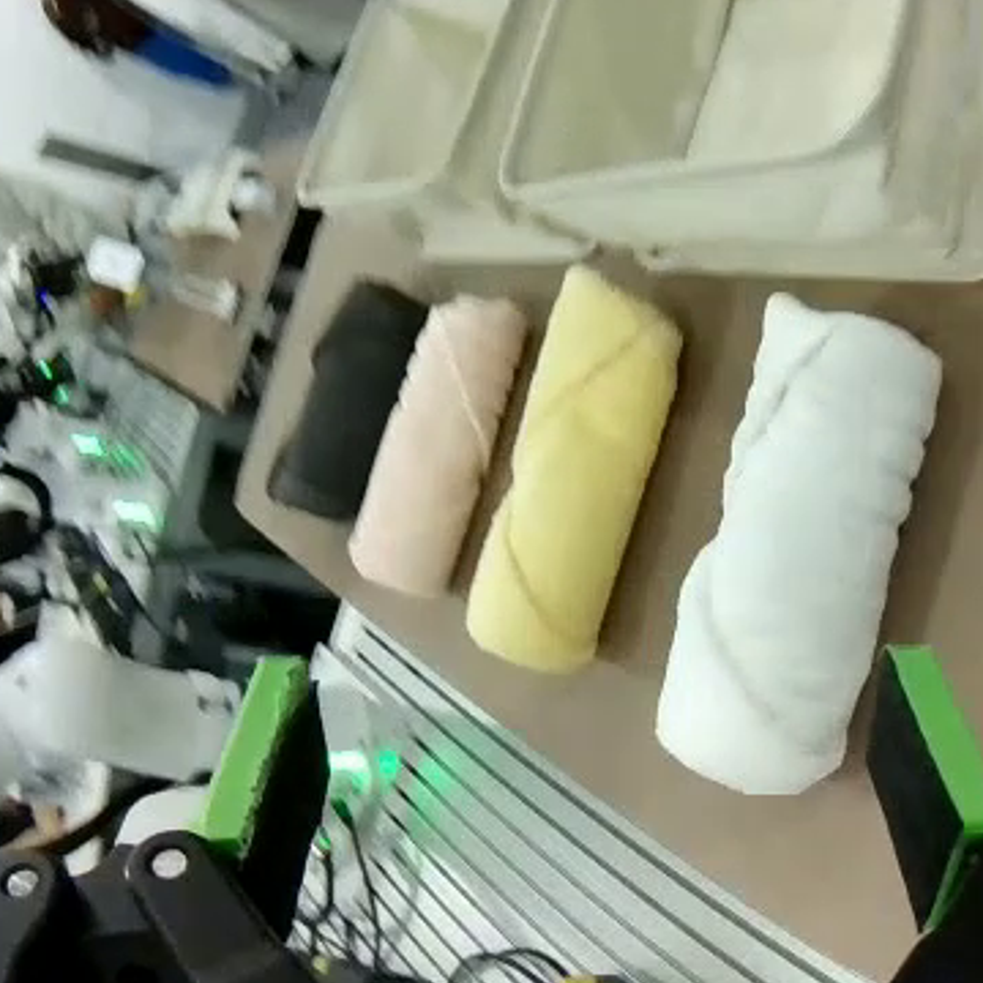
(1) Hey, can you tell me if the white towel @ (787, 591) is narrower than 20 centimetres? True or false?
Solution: True.
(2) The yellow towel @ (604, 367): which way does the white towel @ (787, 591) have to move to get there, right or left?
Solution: Left.
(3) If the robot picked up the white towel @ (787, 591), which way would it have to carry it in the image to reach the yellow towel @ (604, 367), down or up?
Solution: Up.
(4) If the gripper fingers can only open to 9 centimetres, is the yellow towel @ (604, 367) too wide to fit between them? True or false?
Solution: False.
